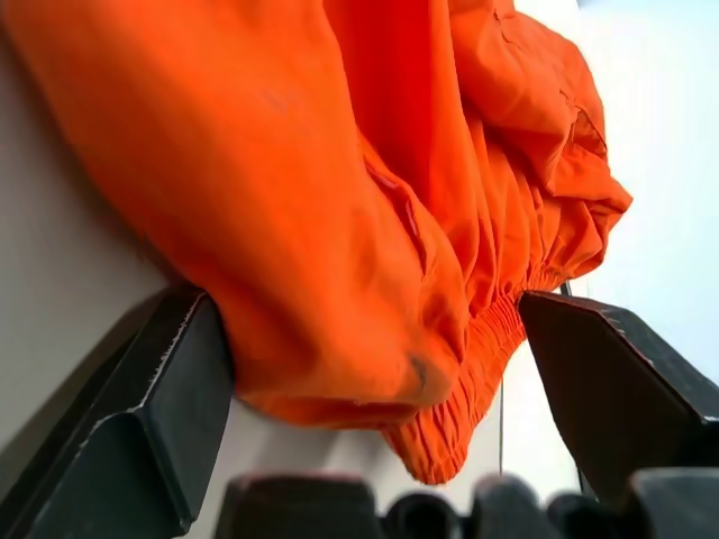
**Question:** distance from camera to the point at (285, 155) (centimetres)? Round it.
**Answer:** 7 cm

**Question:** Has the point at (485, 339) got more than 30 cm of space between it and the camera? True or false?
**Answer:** False

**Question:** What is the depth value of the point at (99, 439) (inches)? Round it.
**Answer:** 2 in

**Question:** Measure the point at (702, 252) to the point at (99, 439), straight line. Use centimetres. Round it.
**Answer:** 68 cm

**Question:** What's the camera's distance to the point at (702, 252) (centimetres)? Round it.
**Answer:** 56 cm

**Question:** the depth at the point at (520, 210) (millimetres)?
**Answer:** 183 mm

